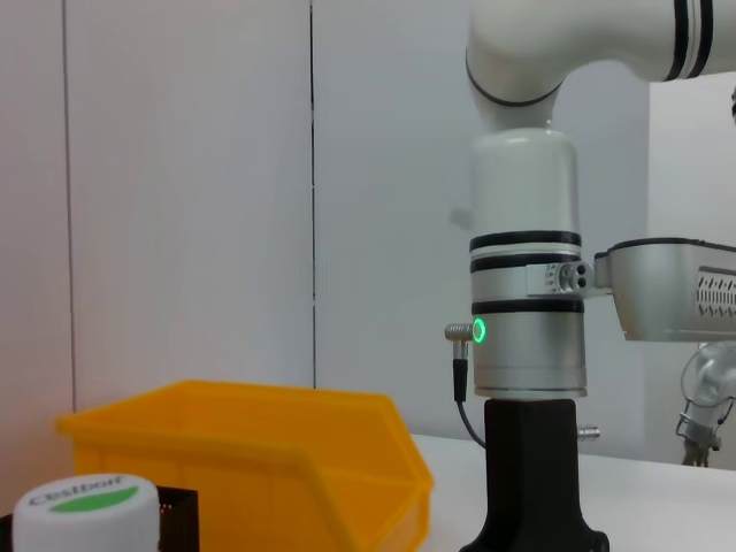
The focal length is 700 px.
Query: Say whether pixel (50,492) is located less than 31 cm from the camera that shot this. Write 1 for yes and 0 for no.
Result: 1
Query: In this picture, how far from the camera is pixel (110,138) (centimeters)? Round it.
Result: 58 cm
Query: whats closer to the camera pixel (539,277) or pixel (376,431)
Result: pixel (539,277)
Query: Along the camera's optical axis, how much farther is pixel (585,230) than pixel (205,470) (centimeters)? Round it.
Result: 37 cm
